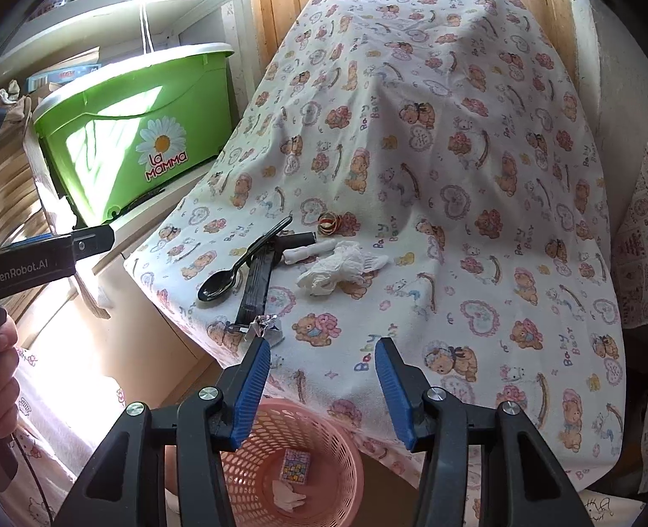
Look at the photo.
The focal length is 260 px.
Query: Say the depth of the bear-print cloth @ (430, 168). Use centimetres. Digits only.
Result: 24.0
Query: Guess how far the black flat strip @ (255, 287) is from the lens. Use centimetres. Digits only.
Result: 20.7
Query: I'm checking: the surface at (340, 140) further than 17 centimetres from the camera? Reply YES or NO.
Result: YES
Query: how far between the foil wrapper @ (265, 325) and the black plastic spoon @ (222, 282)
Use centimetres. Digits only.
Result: 7.2
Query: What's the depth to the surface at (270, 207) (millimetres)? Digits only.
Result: 314
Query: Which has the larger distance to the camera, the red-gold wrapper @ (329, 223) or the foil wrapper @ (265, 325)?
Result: red-gold wrapper
